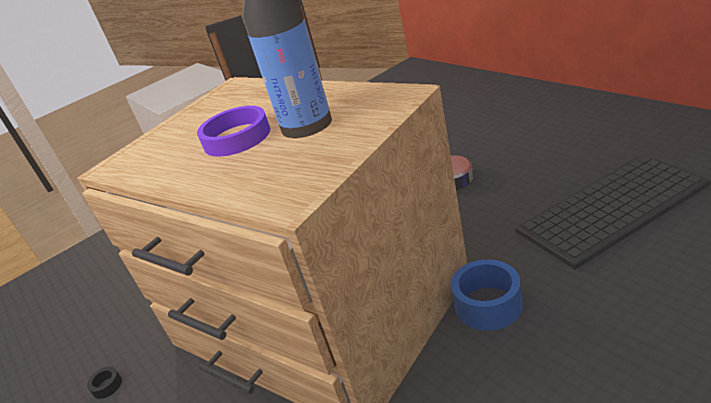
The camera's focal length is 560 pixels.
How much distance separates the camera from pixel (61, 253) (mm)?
1256 millimetres
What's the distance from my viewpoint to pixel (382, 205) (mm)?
655 millimetres
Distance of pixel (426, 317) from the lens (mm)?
798 millimetres
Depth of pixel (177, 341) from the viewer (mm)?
889 millimetres
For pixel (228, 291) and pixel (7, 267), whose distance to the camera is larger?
pixel (7, 267)
